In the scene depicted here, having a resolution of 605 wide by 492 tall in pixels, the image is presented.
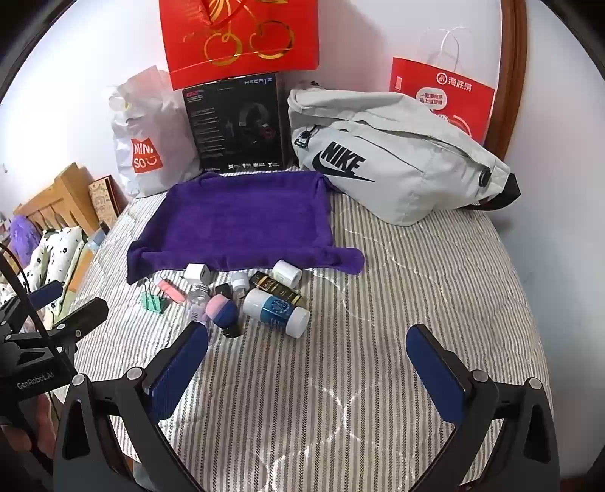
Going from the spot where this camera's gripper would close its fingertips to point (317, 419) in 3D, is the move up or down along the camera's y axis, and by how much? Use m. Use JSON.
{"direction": "down", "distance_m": 0.138}

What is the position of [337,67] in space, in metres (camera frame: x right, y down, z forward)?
(0.067, -0.428, 0.393)

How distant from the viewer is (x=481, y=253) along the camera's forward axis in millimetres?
343

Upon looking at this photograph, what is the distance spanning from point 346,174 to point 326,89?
24.5cm

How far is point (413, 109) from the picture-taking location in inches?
11.50

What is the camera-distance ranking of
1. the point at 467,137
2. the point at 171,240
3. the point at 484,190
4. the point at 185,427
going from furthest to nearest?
the point at 171,240, the point at 484,190, the point at 467,137, the point at 185,427

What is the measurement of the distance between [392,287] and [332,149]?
26.1 centimetres

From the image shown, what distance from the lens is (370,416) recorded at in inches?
8.04

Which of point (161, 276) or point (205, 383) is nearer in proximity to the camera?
point (205, 383)

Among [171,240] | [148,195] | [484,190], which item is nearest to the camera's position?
[484,190]

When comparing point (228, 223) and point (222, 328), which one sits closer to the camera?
point (222, 328)

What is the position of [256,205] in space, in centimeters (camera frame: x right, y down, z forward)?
(-9.7, -9.9, 42.9)

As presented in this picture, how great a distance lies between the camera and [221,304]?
0.884ft

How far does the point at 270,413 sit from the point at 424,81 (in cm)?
59.0

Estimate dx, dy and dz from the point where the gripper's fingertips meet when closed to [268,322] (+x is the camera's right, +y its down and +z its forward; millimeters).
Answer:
(-46, 39, 133)

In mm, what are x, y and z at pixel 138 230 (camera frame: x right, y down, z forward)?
(-378, -60, 417)

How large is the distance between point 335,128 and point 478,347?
1.445 ft

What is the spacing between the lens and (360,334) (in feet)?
0.887

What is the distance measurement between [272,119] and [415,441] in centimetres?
58.3

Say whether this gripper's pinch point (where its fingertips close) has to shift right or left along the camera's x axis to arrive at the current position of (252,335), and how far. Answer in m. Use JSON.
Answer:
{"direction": "left", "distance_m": 0.070}

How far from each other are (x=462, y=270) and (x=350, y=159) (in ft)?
0.875

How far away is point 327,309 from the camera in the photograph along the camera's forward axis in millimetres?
295

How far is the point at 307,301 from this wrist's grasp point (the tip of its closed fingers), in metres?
0.177

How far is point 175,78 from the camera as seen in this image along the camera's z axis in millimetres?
324

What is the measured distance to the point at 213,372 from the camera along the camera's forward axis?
241mm

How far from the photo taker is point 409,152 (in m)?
0.298
